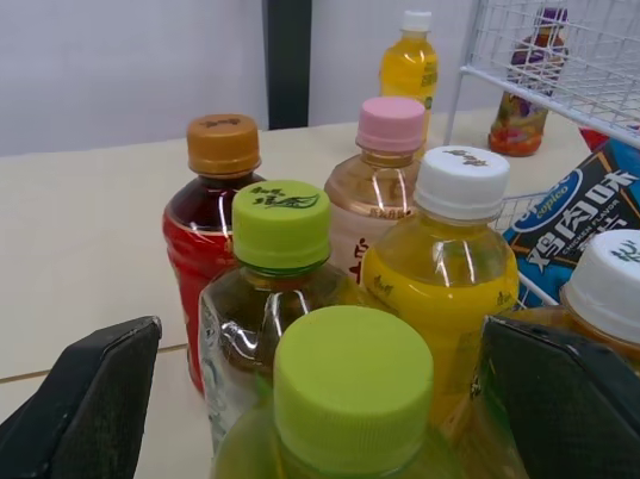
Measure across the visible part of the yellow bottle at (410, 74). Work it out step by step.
True size ~ 6.0 cm
Edge pixels: (380, 71), (437, 77)
Apparent size = sqrt((437 - 380)**2 + (77 - 71)**2) = 57 px
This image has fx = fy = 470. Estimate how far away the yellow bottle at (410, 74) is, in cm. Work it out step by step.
Distance = focal length * true size / apparent size = 470 * 6.0 / 57 = 49.5 cm
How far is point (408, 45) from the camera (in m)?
0.483
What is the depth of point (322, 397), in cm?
7.5
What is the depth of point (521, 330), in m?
0.088
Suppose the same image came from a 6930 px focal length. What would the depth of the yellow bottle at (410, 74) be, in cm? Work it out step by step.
Distance = focal length * true size / apparent size = 6930 * 6.0 / 57 = 729.5 cm
